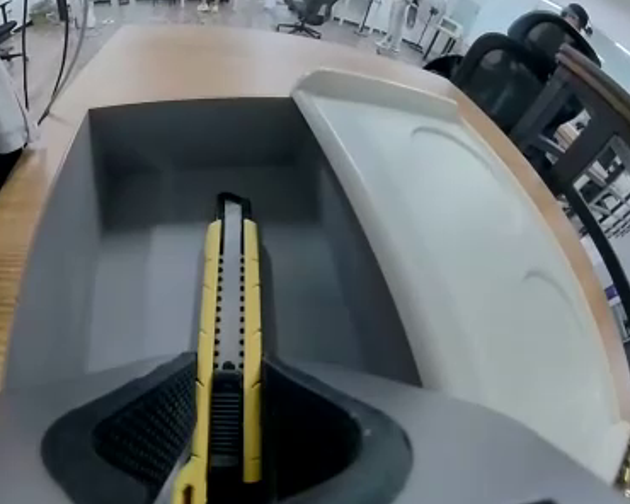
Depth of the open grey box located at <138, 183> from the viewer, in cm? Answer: about 13.1 centimetres
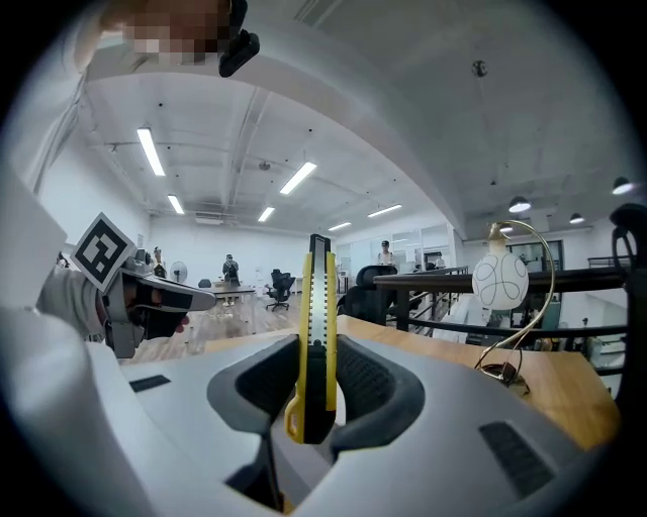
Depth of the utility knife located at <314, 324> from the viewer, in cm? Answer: about 10.5 centimetres
